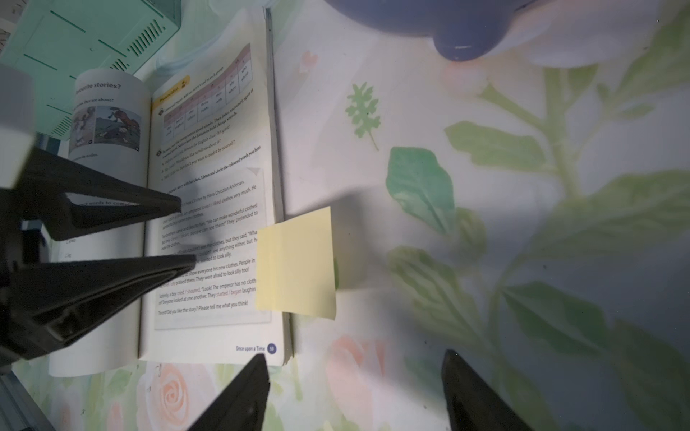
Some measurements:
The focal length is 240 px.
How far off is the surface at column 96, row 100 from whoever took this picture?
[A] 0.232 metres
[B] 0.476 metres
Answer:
A
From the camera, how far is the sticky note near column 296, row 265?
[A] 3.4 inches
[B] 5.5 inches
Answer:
B
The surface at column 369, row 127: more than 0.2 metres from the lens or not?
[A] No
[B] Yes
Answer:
A
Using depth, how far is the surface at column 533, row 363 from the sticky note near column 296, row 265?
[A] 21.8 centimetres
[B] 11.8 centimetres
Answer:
B
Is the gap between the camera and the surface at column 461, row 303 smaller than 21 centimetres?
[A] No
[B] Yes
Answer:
B
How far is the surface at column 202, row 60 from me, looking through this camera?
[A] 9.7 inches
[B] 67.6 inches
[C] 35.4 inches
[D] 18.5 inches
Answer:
A
